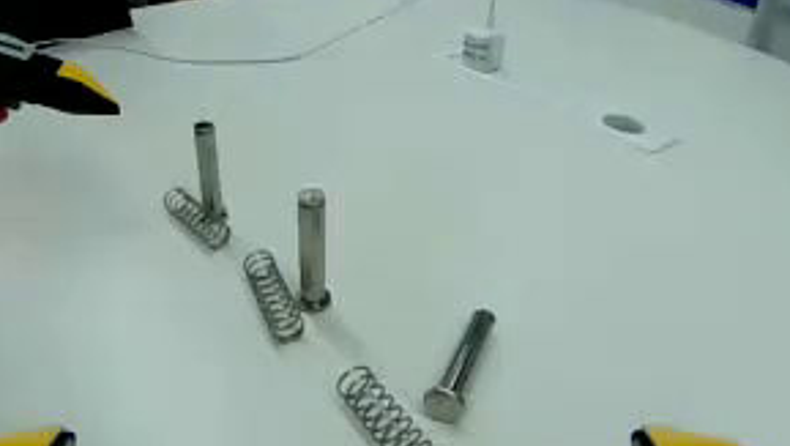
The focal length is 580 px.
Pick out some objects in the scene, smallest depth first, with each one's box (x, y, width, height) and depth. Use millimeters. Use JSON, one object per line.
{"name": "metal pin", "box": [424, 309, 71, 115], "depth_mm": 198}
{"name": "metal spring", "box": [243, 249, 60, 93], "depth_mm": 249}
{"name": "metal pin", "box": [298, 189, 33, 123], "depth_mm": 255}
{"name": "metal spring", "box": [164, 186, 66, 66], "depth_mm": 303}
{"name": "metal pin", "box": [194, 120, 33, 99], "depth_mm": 309}
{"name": "white power adapter", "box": [462, 27, 44, 47], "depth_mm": 550}

